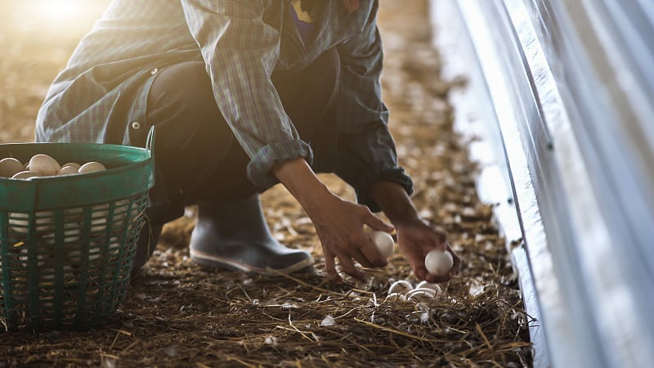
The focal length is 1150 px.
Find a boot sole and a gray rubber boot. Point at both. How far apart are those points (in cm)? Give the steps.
Boot sole: pixel (248, 267), depth ≈ 244.3 cm
Gray rubber boot: pixel (243, 240), depth ≈ 247.9 cm
Gap across the image ≈ 5.7 cm
Depth gap = 247.9 − 244.3 = 3.6 cm
Total distance = √(gap across the image² + depth gap²) = √(5.7² + 3.6²) = 6.7 cm
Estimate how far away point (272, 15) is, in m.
2.137
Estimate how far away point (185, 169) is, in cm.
228.1
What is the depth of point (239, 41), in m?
1.991
